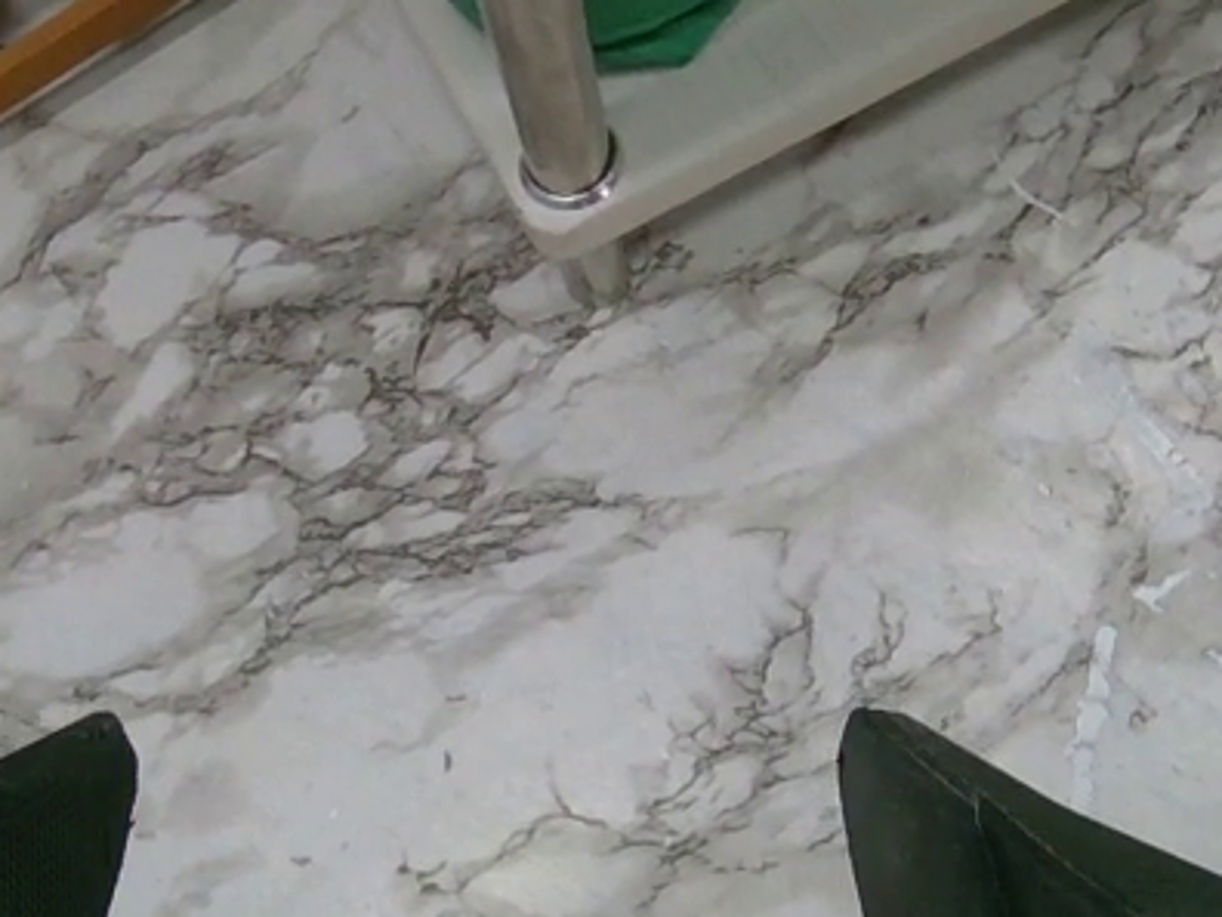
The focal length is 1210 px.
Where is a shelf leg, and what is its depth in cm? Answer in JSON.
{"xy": [566, 165], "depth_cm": 33.3}
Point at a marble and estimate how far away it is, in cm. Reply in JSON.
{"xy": [1066, 421], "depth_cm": 37.4}
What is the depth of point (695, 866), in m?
0.358
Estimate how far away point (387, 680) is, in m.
0.388
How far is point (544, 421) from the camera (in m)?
0.402
